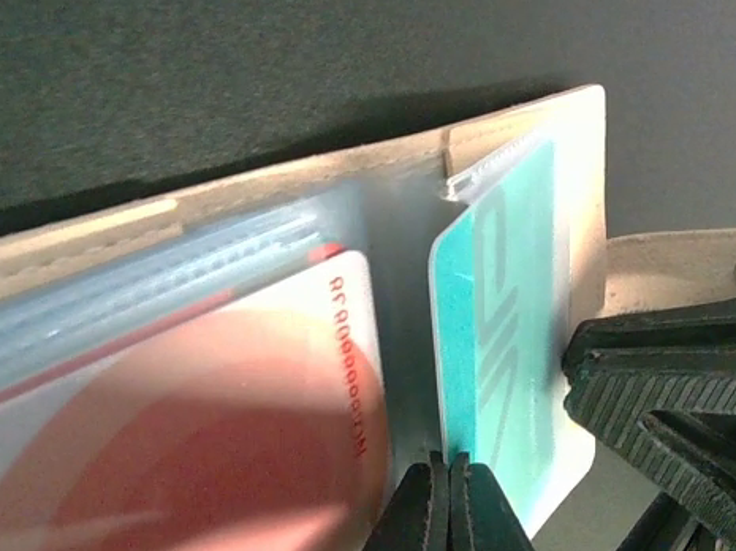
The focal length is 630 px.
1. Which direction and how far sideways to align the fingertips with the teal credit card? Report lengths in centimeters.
right by 0.8
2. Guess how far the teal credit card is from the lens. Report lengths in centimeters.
10.6
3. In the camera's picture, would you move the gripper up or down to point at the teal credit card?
up
